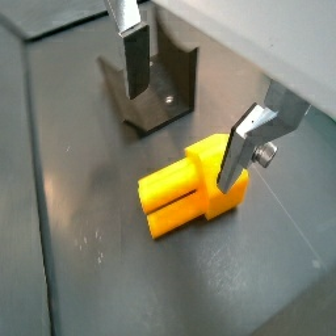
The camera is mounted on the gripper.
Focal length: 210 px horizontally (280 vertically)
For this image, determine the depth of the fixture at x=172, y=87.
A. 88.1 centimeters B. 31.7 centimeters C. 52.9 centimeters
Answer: B
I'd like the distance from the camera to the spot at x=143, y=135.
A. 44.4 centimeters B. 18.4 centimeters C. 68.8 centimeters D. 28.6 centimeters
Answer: D
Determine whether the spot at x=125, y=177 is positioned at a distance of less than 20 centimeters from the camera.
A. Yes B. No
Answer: B
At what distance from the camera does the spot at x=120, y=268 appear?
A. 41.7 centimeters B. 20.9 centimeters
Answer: B
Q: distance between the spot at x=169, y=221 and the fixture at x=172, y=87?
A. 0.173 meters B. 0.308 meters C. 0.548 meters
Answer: A
